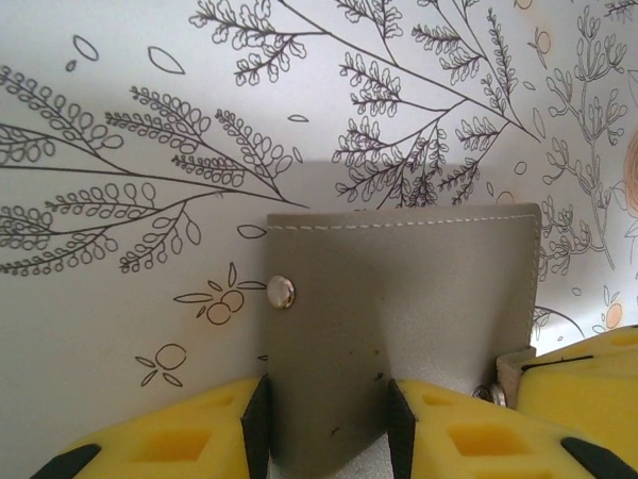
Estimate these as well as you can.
Q: The spot at <520, 420> is how far from the camera in metres?
A: The distance from the camera to the spot at <520, 420> comes out to 0.067 m.
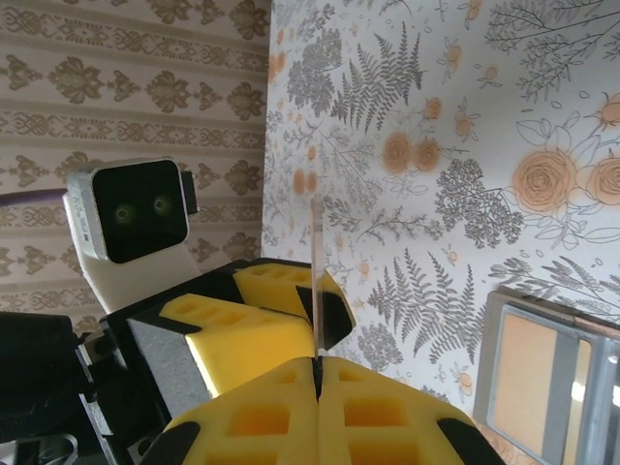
Q: The spot at <170, 164> is how far from the camera in metres?
A: The distance from the camera to the spot at <170, 164> comes out to 0.177 m.
